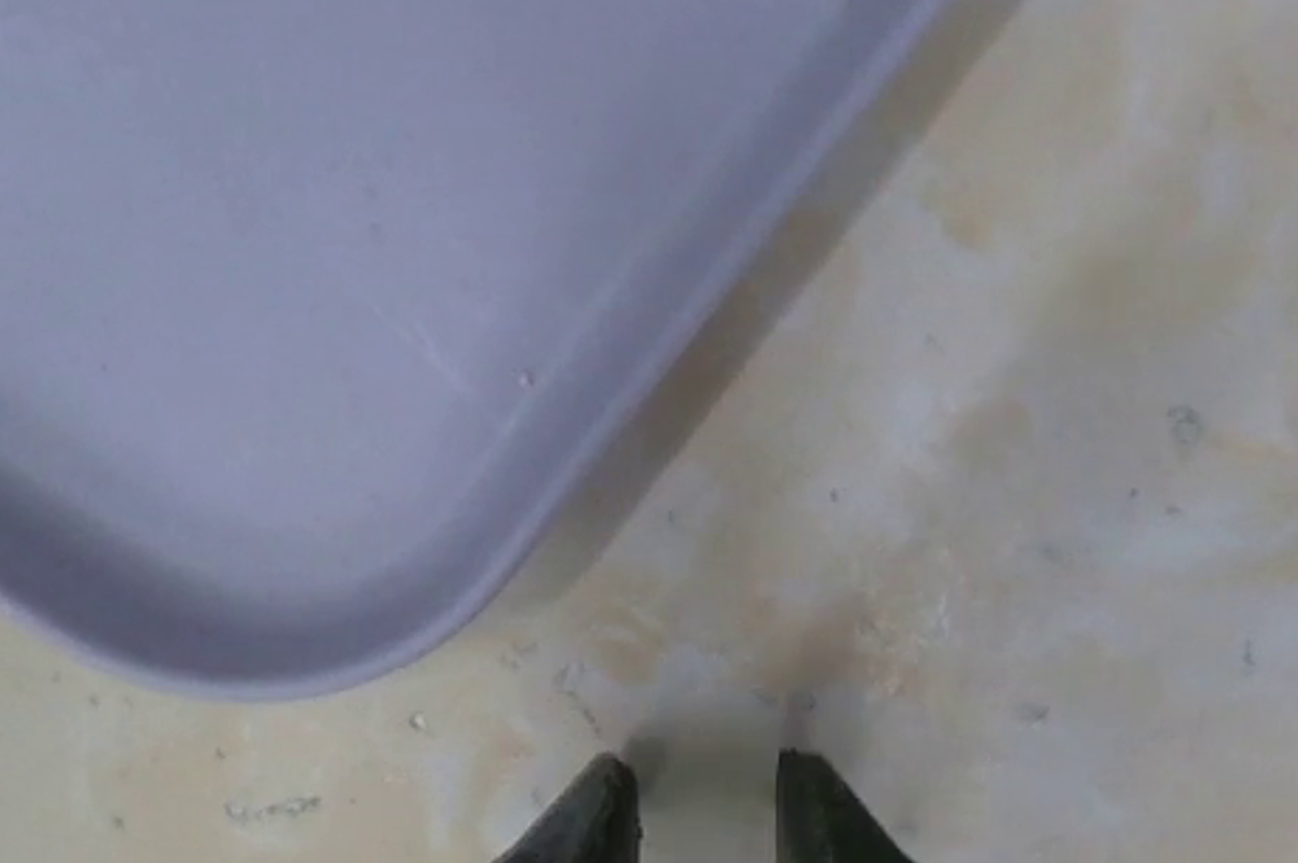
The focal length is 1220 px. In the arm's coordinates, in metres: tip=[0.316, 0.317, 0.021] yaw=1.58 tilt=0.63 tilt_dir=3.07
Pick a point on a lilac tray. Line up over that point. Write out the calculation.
Lilac tray: at (190, 241)
Where the gripper would land: (709, 768)
Gap right in the image ≈ -0.055 m
Gap up in the image ≈ 0.062 m
Image right, in the arm's axes = (cos(yaw), sin(yaw)) = (cos(1.58), sin(1.58)) = (-0.009, 1.000)
Image up, in the arm's axes = (-sin(yaw), cos(yaw)) = (-1.000, -0.009)
Move = gap right × image right + gap up × image up = -0.055 × (-0.009, 1.000) + 0.062 × (-1.000, -0.009) = (-0.062, -0.056) m
Goal = tip + move = (0.316, 0.317) + (-0.062, -0.056) = (0.254, 0.261) m
Length of the move = √((-0.062)² + (-0.056)²) = 0.084 m
Lined up before the move (within 0.02 m)? 0.084 ≥ 0.02, so no
